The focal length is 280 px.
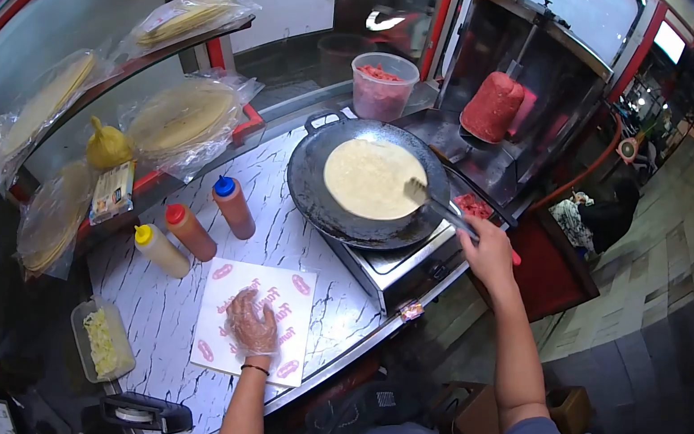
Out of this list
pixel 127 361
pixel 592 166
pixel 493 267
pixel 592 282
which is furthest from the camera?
pixel 592 282

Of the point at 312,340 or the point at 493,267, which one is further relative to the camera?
the point at 312,340

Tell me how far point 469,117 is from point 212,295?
0.78 meters

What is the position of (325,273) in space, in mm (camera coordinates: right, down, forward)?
(-48, 126, 607)

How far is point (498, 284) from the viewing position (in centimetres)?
37.4

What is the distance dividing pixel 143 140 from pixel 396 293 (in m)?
0.56

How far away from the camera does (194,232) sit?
1.645 ft

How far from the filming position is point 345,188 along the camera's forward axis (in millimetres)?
552

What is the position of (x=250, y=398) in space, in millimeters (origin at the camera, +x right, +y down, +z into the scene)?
(-171, 317, 386)

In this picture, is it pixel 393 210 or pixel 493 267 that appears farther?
pixel 393 210

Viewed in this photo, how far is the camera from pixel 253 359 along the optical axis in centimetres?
45.1

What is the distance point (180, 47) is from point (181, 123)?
0.628ft

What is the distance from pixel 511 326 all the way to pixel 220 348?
561mm

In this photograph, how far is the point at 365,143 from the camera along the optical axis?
62.0 cm

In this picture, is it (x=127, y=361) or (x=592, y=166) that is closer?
(x=127, y=361)

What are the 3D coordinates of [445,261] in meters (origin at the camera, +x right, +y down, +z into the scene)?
(0.212, 0.094, 0.562)

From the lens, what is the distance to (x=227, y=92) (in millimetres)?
445

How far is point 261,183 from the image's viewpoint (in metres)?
0.72

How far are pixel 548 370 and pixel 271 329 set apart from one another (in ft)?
5.89

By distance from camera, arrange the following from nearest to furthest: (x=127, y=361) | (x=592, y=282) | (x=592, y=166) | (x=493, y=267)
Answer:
(x=493, y=267) → (x=127, y=361) → (x=592, y=166) → (x=592, y=282)

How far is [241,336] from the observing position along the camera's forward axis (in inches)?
18.37

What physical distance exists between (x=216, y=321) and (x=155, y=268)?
0.23 metres

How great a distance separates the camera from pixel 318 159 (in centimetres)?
57.5
